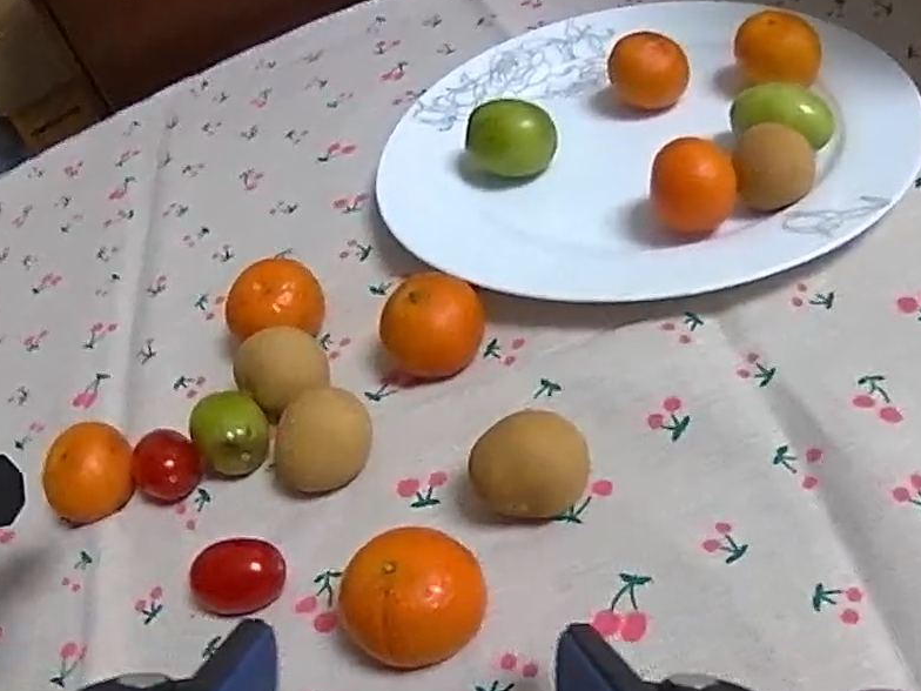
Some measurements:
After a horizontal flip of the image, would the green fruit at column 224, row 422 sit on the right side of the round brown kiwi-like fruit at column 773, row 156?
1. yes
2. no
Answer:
1
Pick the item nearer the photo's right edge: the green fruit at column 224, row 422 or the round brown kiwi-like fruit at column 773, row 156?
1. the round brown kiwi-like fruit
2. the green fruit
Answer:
1
